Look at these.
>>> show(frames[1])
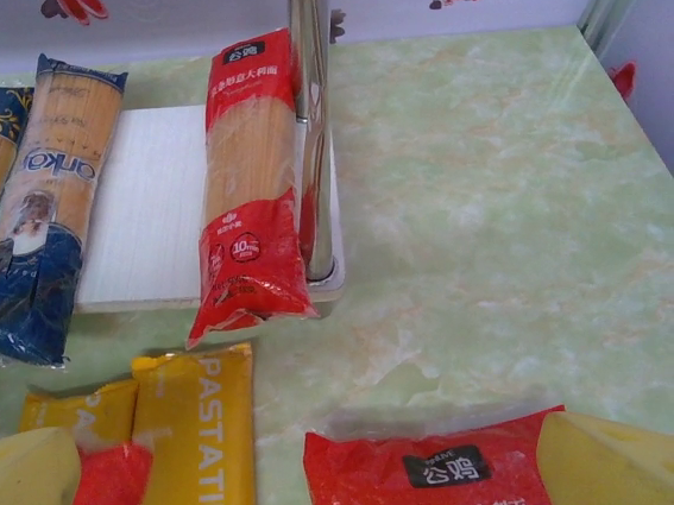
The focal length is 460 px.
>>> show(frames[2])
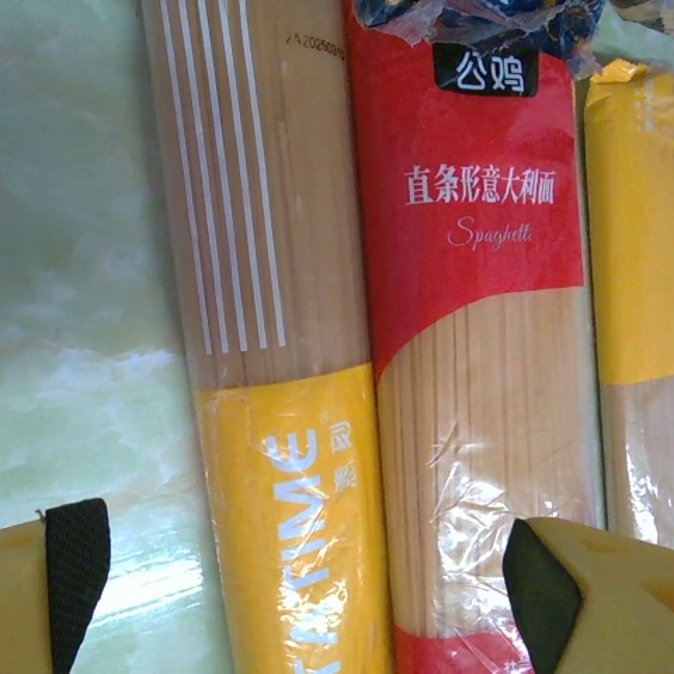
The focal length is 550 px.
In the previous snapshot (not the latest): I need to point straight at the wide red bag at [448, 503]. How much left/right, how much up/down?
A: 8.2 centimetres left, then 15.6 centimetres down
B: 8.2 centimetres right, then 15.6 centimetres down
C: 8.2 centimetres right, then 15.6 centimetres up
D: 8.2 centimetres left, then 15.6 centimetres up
B
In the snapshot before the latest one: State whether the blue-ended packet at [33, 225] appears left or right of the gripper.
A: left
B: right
A
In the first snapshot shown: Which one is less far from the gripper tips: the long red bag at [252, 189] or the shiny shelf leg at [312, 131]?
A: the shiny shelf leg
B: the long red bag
A
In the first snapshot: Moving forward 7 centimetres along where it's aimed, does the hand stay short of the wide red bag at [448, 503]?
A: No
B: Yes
B
